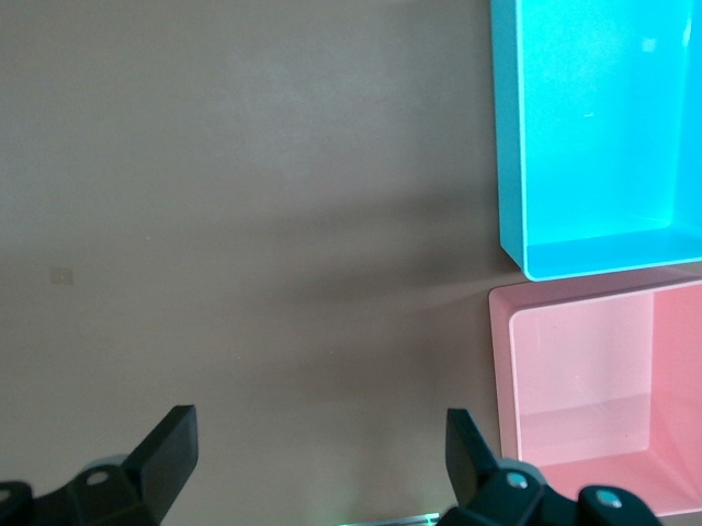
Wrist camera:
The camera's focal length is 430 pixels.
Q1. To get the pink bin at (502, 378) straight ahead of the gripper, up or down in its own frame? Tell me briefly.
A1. You'd move down.

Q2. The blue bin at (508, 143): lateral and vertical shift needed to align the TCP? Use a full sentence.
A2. Pointing the fingers straight at the blue bin at (508, 143) calls for a shift of 181 millimetres right and 156 millimetres up.

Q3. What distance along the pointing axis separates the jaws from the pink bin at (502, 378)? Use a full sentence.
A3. Along the tool axis, the pink bin at (502, 378) sits beyond the tool tip by 365 millimetres.

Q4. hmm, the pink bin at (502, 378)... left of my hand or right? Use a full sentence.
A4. Relative to my fingers, the pink bin at (502, 378) is on my right.

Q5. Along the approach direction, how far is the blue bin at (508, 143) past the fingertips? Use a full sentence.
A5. The approach-axis offset between the TCP and the blue bin at (508, 143) is 312 millimetres.

